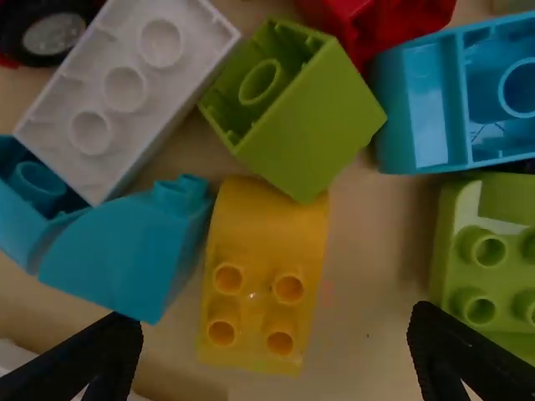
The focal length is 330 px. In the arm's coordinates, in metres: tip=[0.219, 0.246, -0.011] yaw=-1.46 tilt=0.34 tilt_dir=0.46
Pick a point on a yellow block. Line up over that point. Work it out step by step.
Yellow block: pixel (262, 267)
Spot straight below the gripper: (276, 322)
Gap right in the image ≈ -0.003 m
Gap up in the image ≈ 0.017 m
Image right, in the arm's axes = (cos(yaw), sin(yaw)) = (cos(-1.46), sin(-1.46)) = (0.111, -0.994)
Image up, in the arm's axes = (-sin(yaw), cos(yaw)) = (0.994, 0.111)
Move = gap right × image right + gap up × image up = -0.003 × (0.111, -0.994) + 0.017 × (0.994, 0.111) = (0.017, 0.005) m
Goal = tip + move = (0.219, 0.246) + (0.017, 0.005) = (0.236, 0.251) m
Distance to move = √(0.017² + 0.005²) = 0.018 m
Lined up before the move (within 0.02 m)? 0.018 < 0.02, so yes
